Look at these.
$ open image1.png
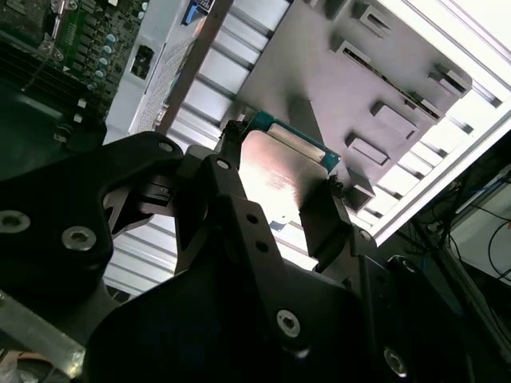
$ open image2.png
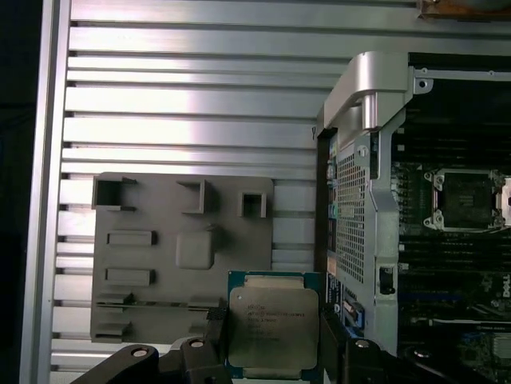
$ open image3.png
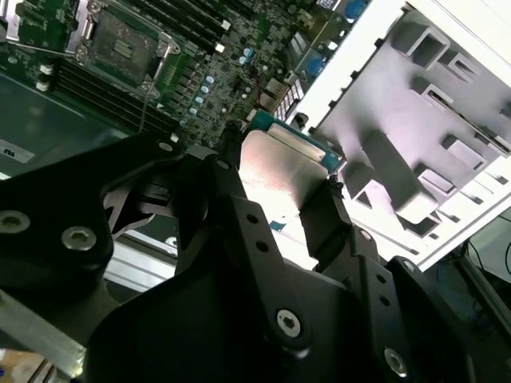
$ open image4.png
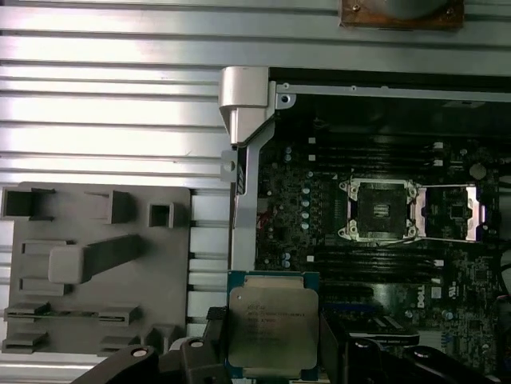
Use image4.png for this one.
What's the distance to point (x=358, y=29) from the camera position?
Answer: 410 mm.
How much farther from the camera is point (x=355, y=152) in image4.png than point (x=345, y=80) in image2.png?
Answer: 111 mm.
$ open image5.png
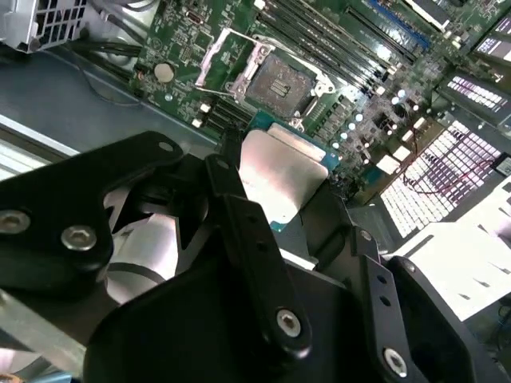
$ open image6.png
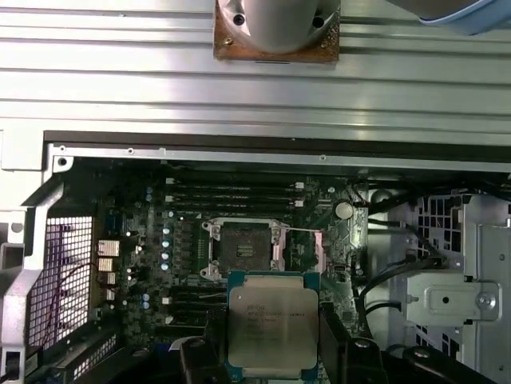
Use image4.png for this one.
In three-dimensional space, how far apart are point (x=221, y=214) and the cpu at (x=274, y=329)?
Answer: 257 mm.
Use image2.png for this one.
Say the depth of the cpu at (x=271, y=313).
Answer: 150 mm.
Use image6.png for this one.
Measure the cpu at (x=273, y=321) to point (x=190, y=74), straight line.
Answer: 343 mm.
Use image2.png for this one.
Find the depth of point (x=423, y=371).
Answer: 101 mm.
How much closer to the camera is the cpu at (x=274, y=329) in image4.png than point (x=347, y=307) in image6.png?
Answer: 219 mm.
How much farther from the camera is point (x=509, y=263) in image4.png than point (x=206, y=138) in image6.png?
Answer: 157 mm.
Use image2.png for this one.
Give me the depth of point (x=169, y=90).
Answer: 406 mm.
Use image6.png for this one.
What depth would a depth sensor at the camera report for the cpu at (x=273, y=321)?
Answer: 150 mm.
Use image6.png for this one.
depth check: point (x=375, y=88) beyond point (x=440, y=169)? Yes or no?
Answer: Yes.
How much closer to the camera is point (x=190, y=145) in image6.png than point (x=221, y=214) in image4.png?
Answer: 172 mm.
